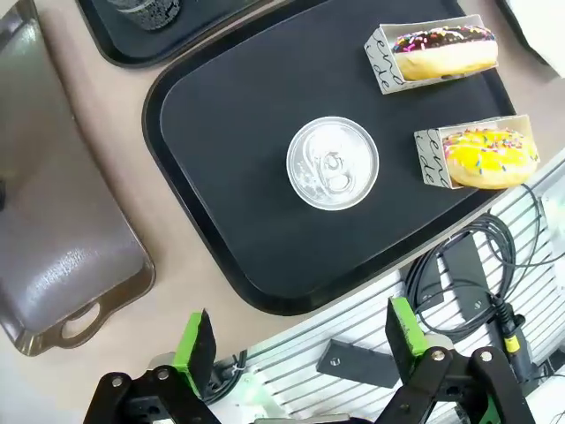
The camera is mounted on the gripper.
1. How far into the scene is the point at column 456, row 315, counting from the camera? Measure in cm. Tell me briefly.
The depth of the point at column 456, row 315 is 47.6 cm.
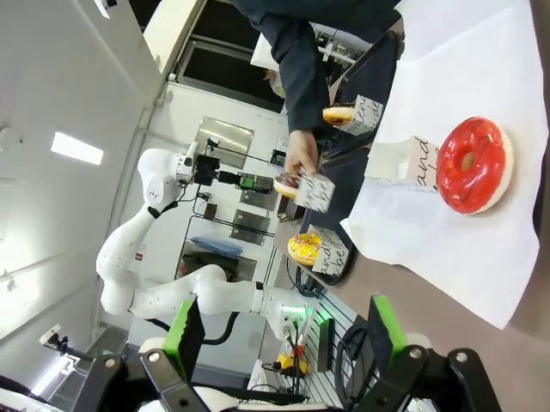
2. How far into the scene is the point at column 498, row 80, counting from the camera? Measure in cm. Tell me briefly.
The depth of the point at column 498, row 80 is 23.5 cm.
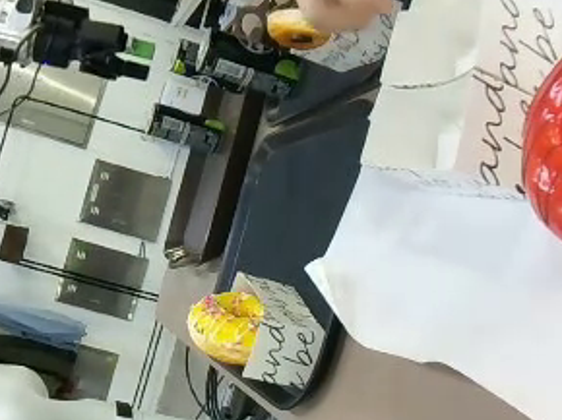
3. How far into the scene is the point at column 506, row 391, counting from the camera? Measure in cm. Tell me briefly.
The depth of the point at column 506, row 391 is 30.8 cm.
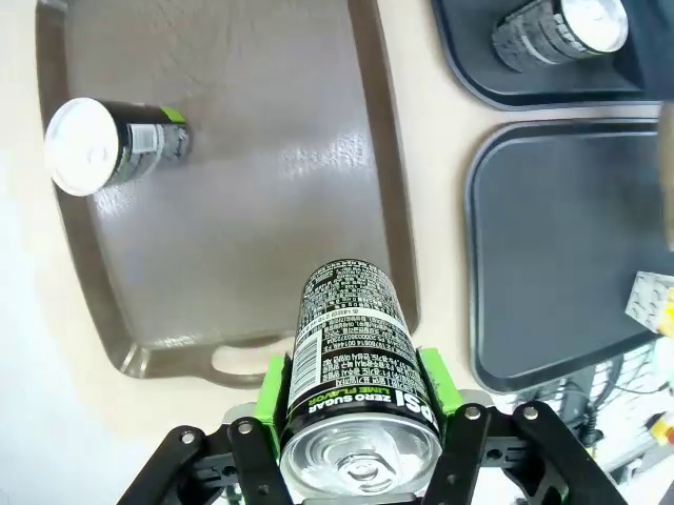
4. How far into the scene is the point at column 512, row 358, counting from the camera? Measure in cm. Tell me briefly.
The depth of the point at column 512, row 358 is 35.2 cm.
